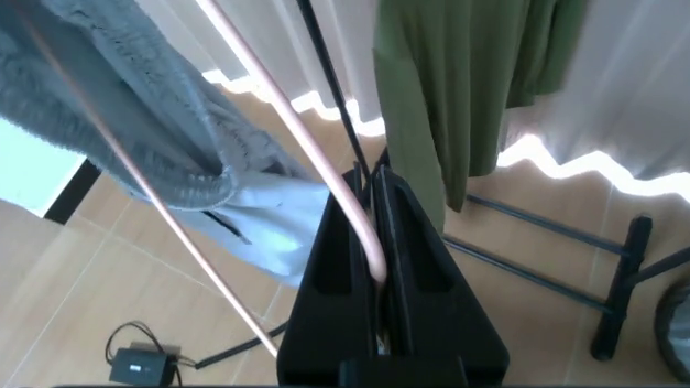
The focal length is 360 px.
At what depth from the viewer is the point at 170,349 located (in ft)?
3.866

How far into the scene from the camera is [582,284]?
36.33 inches

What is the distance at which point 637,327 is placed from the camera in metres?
0.853

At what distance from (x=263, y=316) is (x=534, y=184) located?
919 mm

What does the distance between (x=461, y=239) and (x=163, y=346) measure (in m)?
1.035

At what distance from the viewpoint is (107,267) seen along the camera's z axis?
1.367m

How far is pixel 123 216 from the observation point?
1.431 metres

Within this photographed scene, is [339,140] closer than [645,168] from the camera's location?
No

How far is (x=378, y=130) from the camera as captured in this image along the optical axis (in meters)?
1.332

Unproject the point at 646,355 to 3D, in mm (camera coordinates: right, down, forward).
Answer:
(703, 376, 827)

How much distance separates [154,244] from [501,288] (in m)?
1.210

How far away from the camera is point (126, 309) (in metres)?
1.282

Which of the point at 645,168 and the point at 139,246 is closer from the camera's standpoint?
the point at 645,168

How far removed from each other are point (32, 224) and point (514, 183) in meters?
1.960

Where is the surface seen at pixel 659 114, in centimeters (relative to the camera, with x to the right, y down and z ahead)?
(68.6, -17.4, 77.8)

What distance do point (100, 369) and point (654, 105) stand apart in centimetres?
177.5

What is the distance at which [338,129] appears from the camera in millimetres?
1350

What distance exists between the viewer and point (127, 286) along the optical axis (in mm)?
1315

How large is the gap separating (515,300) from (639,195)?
0.438 meters

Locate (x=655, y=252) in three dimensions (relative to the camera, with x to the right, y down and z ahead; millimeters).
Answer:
(786, 149, 900)

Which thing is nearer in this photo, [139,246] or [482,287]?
[482,287]
